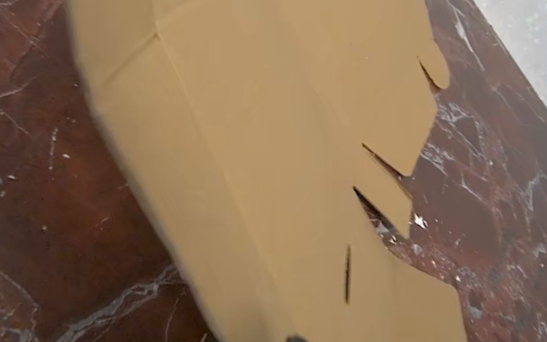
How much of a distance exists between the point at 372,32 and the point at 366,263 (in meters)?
0.193

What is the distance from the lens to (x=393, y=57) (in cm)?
39.8

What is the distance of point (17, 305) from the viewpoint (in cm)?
17.0

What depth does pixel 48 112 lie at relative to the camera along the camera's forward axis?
195 millimetres

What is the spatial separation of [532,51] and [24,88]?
0.681 m

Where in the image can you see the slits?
(346,274)

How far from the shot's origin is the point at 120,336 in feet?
0.629

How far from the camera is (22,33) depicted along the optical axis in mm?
196

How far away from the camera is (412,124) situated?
1.288 ft

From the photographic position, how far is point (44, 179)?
0.613ft

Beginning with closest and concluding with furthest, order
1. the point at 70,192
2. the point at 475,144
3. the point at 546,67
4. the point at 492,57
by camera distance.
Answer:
the point at 70,192
the point at 475,144
the point at 492,57
the point at 546,67

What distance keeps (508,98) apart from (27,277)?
1.853ft

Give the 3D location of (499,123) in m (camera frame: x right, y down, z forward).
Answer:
(0.254, -0.053, 0.519)

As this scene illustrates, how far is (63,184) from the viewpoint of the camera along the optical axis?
19.2cm

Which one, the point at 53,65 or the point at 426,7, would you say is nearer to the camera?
the point at 53,65

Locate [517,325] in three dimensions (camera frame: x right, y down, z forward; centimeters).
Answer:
(20.1, 11.6, 40.3)

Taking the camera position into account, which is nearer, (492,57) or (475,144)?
(475,144)

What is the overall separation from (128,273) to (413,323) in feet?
0.634

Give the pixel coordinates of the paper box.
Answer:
(252, 87)
